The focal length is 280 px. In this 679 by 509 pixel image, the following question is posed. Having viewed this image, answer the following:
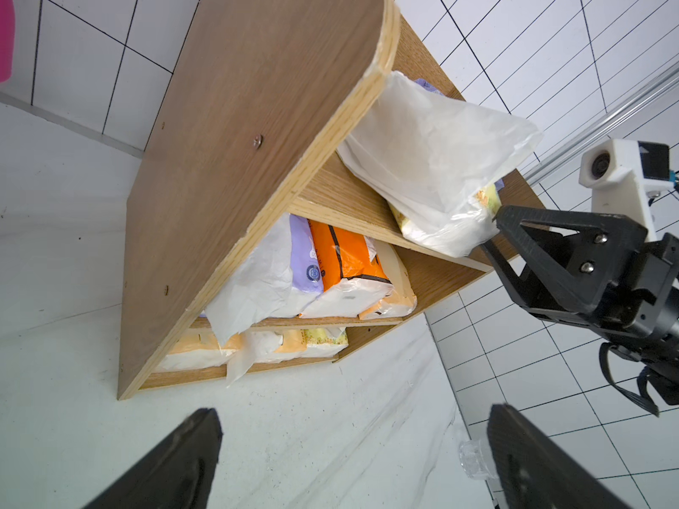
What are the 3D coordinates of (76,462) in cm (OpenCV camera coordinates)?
(-24.2, 17.9, 26.4)

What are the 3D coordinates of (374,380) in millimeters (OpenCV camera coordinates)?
(71, 241, 582)

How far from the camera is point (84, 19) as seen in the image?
362mm

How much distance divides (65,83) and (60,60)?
29 mm

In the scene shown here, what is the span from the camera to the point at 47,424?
264mm

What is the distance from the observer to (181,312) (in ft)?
0.651

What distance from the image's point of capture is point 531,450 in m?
0.070

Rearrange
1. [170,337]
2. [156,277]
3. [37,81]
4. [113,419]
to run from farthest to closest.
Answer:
[37,81], [113,419], [156,277], [170,337]

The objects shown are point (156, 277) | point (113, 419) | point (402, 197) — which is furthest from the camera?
point (113, 419)

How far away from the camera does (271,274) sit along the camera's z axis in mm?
205

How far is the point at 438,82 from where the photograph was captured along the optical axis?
40.0 cm

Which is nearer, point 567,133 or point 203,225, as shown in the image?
point 203,225

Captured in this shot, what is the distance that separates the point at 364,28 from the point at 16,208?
0.444 metres

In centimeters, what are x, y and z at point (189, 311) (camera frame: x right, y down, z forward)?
(-10.3, 3.7, 19.7)

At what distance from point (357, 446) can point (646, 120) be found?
2.981 feet

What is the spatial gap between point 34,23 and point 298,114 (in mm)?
465

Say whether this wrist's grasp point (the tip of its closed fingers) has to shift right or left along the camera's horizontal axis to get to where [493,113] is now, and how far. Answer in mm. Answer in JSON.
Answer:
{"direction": "right", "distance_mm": 82}

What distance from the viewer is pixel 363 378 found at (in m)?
0.563

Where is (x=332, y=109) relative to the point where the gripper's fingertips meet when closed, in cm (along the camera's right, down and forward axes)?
(-0.4, -10.3, 1.5)

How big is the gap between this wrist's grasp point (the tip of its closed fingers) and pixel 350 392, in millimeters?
469

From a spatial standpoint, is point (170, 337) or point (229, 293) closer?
point (229, 293)

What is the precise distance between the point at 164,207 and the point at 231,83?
13.9 cm

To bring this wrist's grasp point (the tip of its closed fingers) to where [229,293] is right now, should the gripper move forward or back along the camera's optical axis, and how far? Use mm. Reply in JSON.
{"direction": "forward", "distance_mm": 92}

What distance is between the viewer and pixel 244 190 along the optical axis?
0.505ft

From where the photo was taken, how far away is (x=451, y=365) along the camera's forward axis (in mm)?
849

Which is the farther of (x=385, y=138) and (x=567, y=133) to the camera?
(x=567, y=133)

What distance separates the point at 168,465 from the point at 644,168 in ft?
0.977
